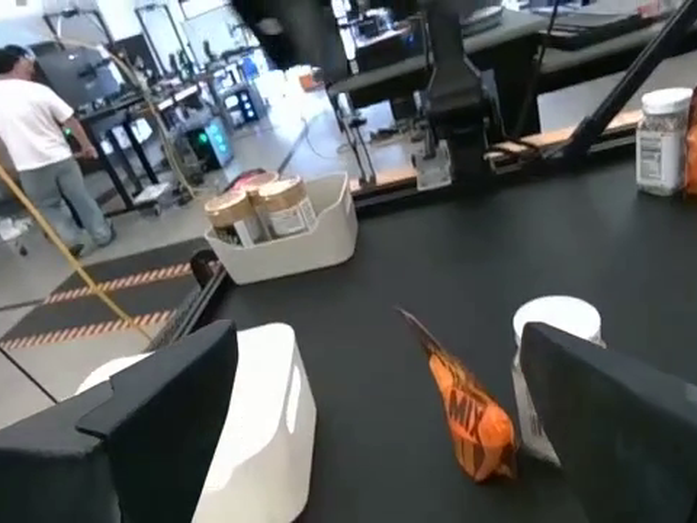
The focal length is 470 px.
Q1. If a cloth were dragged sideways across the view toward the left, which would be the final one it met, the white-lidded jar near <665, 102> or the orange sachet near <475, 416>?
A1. the orange sachet

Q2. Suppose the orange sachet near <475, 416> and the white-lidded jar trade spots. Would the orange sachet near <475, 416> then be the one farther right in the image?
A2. yes

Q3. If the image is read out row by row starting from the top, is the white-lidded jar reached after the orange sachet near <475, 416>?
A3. no

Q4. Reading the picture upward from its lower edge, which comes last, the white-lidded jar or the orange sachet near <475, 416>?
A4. the white-lidded jar

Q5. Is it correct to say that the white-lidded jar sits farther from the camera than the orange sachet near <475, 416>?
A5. yes

